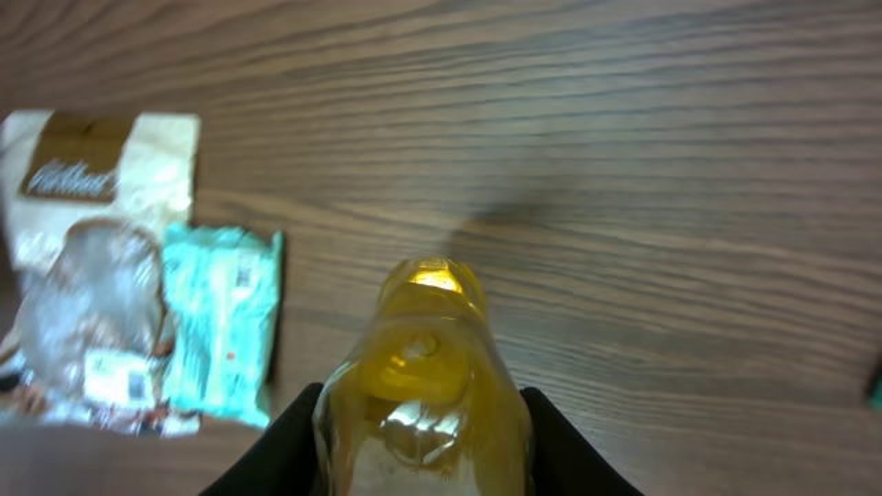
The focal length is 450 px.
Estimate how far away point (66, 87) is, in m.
0.313
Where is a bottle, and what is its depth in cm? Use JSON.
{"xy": [421, 418], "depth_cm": 7.1}
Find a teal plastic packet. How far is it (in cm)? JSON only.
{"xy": [222, 266], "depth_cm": 28.0}
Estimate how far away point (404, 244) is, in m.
0.274
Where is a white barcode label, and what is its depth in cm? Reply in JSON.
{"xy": [117, 385], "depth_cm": 31.1}
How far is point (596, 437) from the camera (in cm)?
26.5
